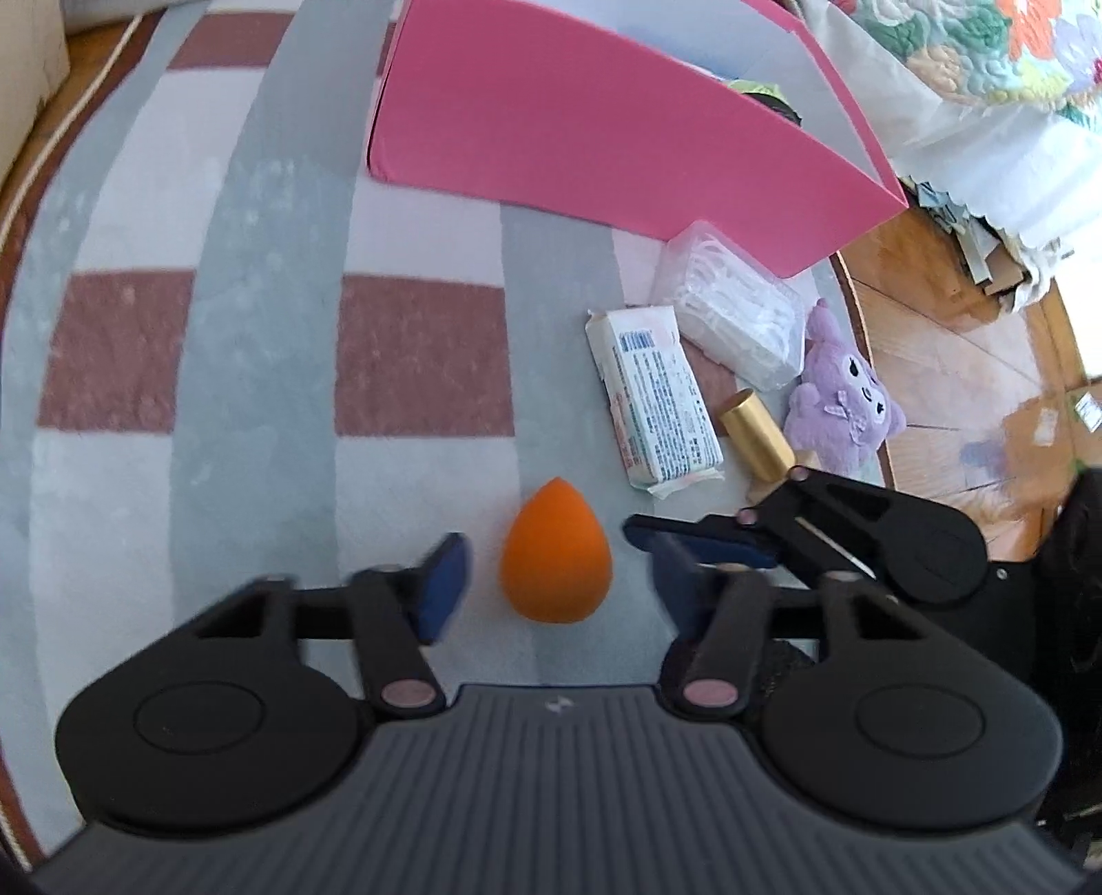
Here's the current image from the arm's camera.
how big is the white packet seen at x=667, y=439 lengthwise
A rough figure will do. Answer: 82 mm
Ignore everything else; how wide is the orange sponge seen at x=556, y=557? A rough figure will do. Answer: 41 mm
The pink box seen at x=568, y=107 and the white packet seen at x=667, y=439: which one is nearer to the camera? Answer: the pink box
